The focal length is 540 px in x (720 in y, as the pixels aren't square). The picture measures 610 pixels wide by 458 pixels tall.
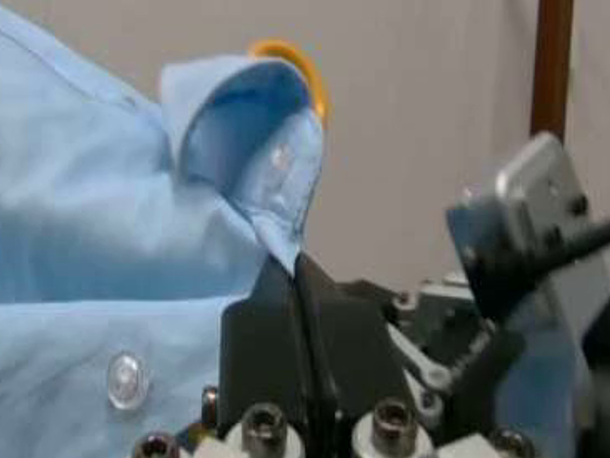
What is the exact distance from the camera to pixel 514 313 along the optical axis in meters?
0.178

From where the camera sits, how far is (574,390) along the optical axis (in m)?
0.181

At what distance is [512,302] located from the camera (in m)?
0.174

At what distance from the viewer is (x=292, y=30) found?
755mm

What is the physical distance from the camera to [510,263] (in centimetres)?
16.8

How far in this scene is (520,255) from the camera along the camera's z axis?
167mm

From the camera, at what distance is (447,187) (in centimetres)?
88.0

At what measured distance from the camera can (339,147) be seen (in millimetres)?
794
